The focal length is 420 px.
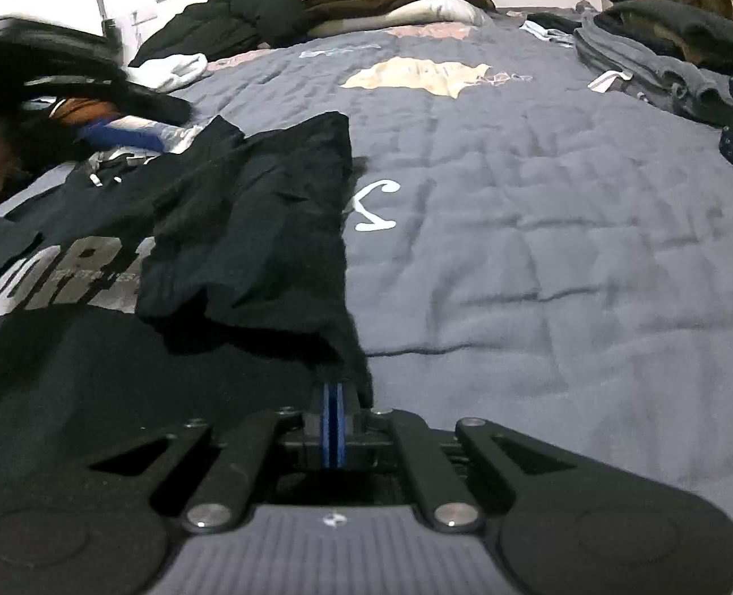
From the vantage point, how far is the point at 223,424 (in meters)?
0.137

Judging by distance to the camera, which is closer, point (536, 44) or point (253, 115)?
point (253, 115)

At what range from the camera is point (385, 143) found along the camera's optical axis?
34.0cm

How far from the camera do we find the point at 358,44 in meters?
0.783

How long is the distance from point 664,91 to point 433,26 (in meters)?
0.788

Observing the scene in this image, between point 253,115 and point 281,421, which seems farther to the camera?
point 253,115

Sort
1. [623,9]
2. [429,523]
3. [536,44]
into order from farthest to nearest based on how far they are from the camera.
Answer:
[536,44] > [623,9] > [429,523]

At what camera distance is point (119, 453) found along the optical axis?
0.220ft

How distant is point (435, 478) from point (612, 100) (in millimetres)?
476

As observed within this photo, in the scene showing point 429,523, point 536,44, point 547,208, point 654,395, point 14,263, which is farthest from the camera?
point 536,44

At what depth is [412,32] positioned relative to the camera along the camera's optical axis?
0.880m

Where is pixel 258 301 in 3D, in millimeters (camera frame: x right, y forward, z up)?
(-42, 161, -1)

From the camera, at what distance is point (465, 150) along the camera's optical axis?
12.25 inches

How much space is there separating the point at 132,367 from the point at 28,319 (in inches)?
4.39

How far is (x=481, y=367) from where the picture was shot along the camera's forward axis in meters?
0.159

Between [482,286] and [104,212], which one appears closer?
[482,286]

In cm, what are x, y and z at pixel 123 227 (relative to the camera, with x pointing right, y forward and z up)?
(-17.2, 26.1, 5.0)

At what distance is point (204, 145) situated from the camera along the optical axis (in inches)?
13.03

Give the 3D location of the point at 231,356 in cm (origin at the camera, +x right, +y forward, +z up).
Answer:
(-5.3, 15.9, -2.3)

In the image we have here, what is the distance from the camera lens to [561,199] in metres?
0.241

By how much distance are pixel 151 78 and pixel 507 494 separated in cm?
96.1

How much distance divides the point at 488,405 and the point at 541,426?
22 millimetres
